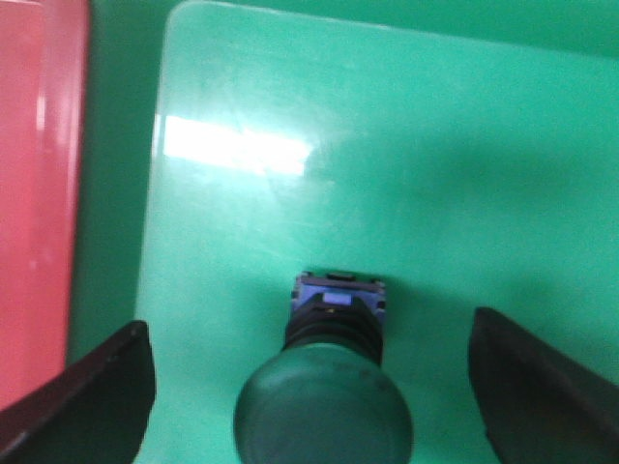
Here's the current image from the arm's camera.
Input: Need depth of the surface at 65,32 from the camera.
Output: 0.136 meters
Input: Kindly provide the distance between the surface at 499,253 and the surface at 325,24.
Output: 0.097 meters
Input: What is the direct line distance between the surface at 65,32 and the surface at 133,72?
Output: 0.024 meters
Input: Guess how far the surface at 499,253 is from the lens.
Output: 0.164 meters
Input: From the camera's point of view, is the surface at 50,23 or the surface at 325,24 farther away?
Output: The surface at 325,24
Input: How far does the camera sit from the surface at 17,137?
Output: 0.173 meters
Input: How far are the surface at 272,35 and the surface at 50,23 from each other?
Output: 0.067 meters
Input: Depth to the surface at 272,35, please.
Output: 0.162 meters
